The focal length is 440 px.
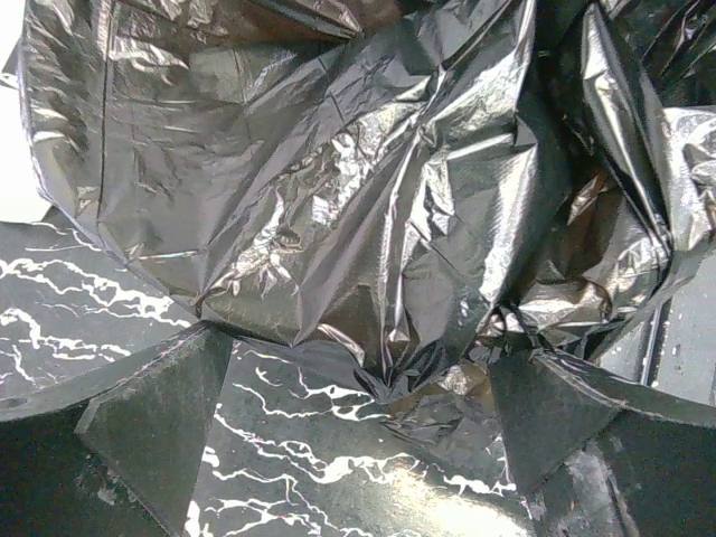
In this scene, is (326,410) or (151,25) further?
(326,410)

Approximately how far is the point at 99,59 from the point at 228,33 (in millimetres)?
43

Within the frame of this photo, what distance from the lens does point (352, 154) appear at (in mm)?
115

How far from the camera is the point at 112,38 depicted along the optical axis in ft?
0.467

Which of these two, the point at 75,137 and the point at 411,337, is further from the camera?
the point at 75,137

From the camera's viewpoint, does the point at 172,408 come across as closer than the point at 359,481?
Yes

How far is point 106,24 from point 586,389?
6.90 inches

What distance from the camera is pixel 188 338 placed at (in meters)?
0.120

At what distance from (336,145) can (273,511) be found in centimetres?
34.2

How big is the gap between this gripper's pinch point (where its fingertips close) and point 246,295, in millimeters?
45

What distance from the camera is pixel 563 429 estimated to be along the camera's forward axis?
3.56 inches

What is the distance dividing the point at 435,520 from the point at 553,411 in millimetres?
296

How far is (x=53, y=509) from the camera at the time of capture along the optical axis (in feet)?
0.224

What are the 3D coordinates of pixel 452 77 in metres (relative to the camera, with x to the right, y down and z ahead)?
(0.023, -0.049, 0.108)

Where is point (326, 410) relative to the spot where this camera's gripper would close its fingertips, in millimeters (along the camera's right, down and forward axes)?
(-27, 98, 223)

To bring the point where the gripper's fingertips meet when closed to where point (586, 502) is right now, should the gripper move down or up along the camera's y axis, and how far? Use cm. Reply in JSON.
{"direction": "down", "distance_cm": 2.4}

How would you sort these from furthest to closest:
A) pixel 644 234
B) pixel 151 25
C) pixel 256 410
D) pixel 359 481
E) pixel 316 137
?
pixel 256 410
pixel 359 481
pixel 151 25
pixel 316 137
pixel 644 234

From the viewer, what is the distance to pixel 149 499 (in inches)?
3.74

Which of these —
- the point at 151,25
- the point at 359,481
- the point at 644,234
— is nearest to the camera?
the point at 644,234

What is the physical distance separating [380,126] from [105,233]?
0.086 metres

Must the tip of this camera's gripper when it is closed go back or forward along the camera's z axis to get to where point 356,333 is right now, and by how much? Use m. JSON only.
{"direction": "back", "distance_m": 0.042}

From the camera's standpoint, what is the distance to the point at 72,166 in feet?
0.427

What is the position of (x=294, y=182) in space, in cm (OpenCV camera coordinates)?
(-1.8, -2.5, 12.0)

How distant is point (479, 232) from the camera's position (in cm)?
10.3

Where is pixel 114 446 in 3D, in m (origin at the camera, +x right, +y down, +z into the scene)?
(-0.046, 0.033, 0.082)

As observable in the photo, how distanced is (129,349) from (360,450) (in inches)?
9.35

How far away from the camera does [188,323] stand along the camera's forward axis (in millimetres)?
408
